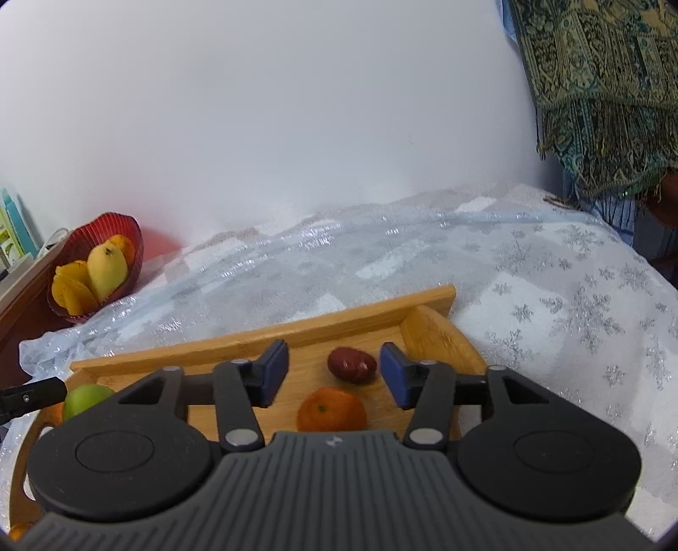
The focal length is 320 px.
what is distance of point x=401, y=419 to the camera Approximately 15.9 centimetres.
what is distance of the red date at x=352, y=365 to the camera Approximately 17.9 centimetres.
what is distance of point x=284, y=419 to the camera Approximately 17.5 centimetres.
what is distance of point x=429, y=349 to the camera Approximately 17.7 centimetres.
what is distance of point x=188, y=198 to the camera Approximately 52.1 centimetres.
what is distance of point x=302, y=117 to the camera Approximately 45.3 centimetres.
